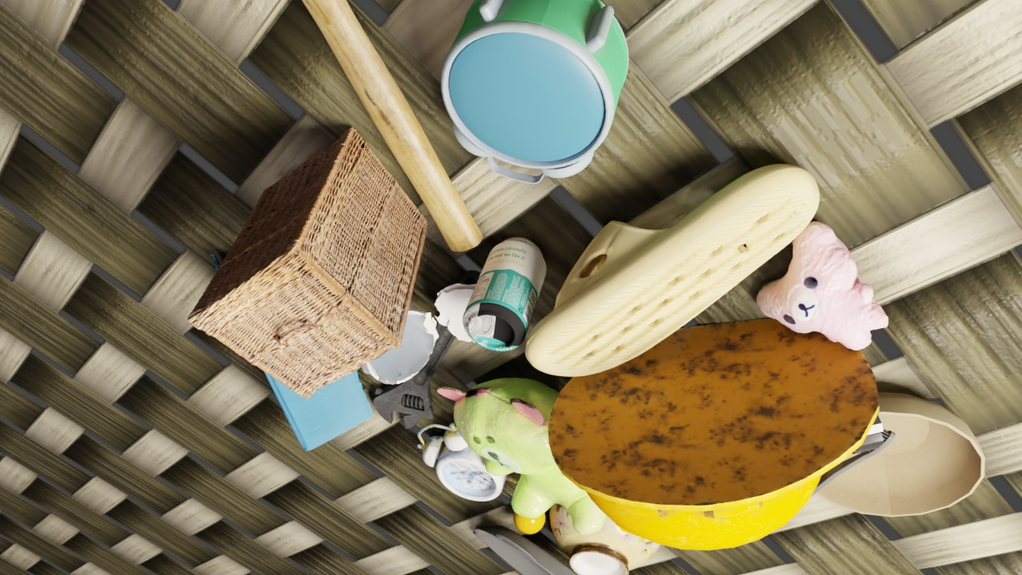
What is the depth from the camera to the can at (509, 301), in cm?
63.4
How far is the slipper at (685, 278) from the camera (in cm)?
59.3
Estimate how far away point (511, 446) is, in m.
0.721
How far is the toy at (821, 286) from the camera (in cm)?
57.6
